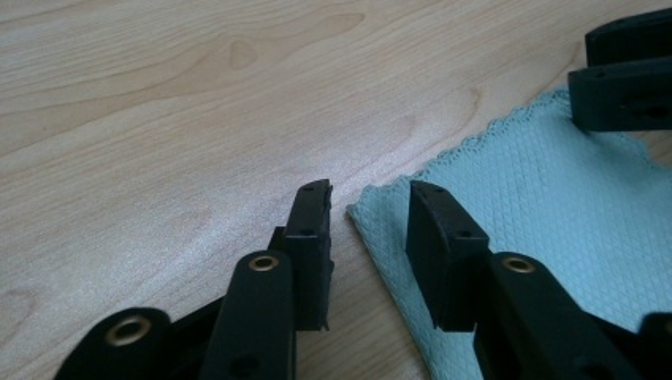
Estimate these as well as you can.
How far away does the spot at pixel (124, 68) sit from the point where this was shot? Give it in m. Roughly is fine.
Around 0.13m.
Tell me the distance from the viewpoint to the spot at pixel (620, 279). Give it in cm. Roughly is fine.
Around 10cm.
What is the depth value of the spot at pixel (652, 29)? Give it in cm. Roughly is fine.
Around 13cm.
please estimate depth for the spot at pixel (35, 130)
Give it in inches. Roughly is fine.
Around 5in.
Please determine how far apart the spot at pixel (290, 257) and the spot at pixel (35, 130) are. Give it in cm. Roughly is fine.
Around 11cm.
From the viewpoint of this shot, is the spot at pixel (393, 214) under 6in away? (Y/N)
Y.
